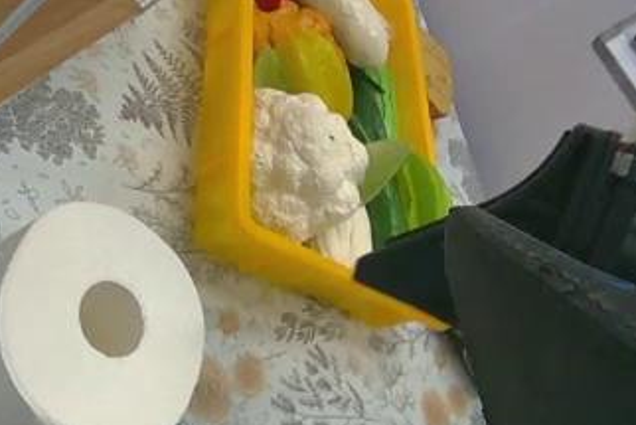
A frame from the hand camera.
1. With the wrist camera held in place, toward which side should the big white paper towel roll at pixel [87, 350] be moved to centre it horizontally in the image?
right
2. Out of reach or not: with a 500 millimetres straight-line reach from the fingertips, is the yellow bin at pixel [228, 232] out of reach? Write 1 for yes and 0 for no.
0
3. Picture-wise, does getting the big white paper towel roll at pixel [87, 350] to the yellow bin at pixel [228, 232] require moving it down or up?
up
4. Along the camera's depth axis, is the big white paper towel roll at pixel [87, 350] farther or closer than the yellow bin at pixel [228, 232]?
closer
